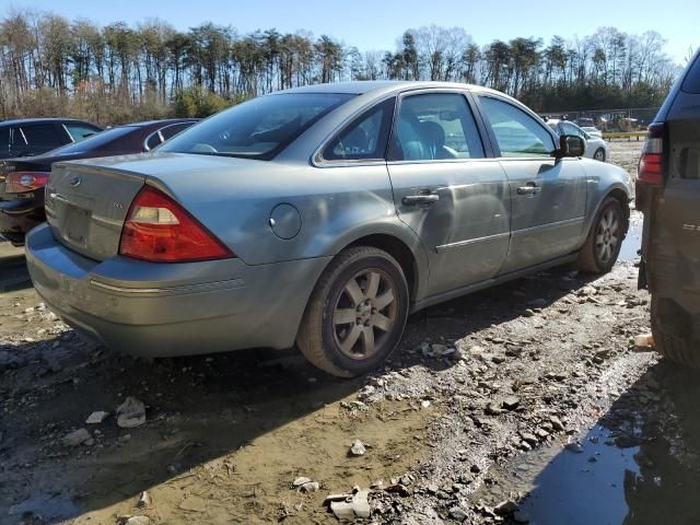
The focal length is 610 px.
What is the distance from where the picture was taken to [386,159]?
11.8 feet

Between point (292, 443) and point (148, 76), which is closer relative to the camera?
point (292, 443)

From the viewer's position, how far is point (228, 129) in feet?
12.5

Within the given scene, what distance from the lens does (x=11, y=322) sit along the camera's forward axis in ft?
15.2

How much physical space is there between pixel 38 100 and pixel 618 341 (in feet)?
142

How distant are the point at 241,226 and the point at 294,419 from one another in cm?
103

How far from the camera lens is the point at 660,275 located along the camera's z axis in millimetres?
3068

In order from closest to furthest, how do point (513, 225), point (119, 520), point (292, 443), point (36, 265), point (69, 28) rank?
point (119, 520)
point (292, 443)
point (36, 265)
point (513, 225)
point (69, 28)

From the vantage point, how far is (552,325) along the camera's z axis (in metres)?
4.44

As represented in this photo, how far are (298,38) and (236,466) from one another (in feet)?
231

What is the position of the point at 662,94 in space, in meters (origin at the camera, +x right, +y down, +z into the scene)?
(35.99, -19.35, 70.12)

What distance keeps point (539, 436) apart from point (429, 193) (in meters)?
1.53

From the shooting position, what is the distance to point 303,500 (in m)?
2.46

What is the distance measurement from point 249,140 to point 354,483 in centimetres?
199

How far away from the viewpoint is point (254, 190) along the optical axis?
291cm

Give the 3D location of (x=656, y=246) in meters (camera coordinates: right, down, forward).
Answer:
(1.55, -0.08, 3.07)

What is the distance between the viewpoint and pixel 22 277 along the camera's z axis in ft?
20.0

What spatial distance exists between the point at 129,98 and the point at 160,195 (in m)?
49.8

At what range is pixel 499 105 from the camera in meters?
4.60

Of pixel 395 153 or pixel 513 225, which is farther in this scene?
pixel 513 225

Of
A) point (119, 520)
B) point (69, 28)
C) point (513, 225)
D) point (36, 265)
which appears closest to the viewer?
point (119, 520)

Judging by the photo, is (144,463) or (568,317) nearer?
(144,463)

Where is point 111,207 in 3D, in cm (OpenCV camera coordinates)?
(-115, -27, 293)
